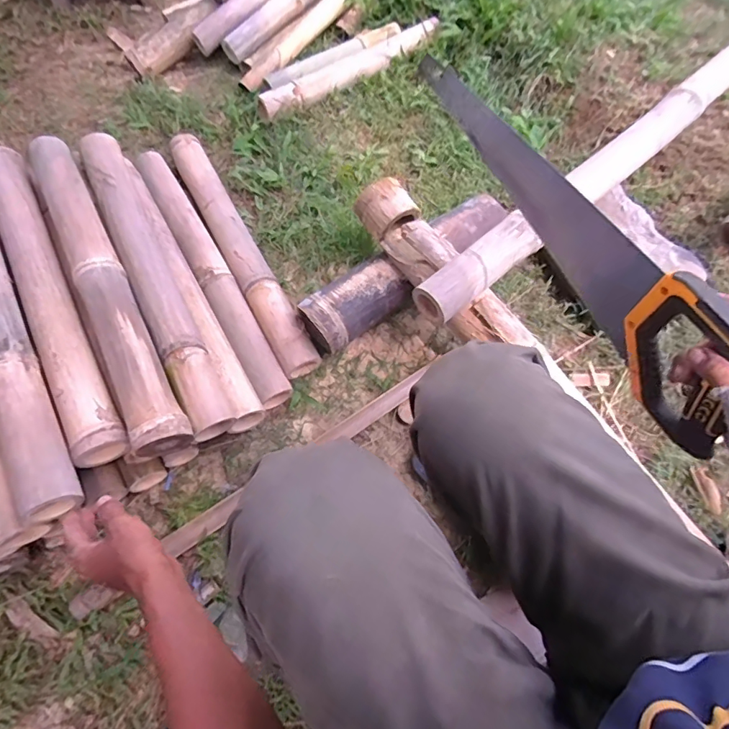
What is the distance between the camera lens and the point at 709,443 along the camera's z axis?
0.44m

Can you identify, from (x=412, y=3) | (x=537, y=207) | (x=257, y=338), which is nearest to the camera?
(x=537, y=207)

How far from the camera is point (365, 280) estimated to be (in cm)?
77.1

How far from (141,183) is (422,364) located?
2.088 feet

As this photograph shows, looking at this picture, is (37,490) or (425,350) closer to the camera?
(37,490)

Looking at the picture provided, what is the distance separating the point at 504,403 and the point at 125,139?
1117mm

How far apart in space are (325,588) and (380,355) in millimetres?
602

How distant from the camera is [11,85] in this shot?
1.13m

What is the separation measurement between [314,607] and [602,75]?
123.6 cm

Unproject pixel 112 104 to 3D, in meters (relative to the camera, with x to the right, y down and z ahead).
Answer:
(-0.602, -0.622, 1.092)

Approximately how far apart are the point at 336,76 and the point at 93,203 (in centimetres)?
63.9

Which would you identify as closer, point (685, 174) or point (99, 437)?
point (99, 437)

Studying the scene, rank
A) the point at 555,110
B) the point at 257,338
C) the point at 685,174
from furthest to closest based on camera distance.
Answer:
the point at 555,110
the point at 685,174
the point at 257,338

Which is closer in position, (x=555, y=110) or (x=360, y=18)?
(x=555, y=110)

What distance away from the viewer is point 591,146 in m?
0.96

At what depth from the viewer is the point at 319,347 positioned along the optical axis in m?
0.81

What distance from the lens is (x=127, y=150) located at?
1.03 m

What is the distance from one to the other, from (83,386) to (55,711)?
16.14 inches

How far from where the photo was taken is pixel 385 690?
25.0 cm

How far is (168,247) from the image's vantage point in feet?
2.64

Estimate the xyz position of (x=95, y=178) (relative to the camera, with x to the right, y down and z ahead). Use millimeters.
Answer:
(-470, -325, 804)

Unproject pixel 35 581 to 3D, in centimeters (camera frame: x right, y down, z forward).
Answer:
(-46.2, 30.3, 67.6)

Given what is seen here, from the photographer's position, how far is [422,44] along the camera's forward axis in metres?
1.12
